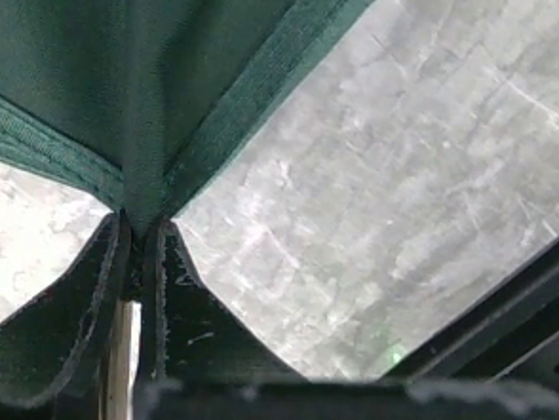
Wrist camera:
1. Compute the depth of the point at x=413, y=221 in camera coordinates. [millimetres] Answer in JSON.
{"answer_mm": 206}
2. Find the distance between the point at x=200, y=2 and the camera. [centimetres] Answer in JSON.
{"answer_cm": 15.4}
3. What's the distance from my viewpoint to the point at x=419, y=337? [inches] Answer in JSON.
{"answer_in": 9.5}
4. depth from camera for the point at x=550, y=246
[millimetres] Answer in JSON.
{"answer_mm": 224}
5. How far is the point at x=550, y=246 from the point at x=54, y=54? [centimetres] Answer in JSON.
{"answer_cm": 14.8}
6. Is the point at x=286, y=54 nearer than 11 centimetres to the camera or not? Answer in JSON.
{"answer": false}
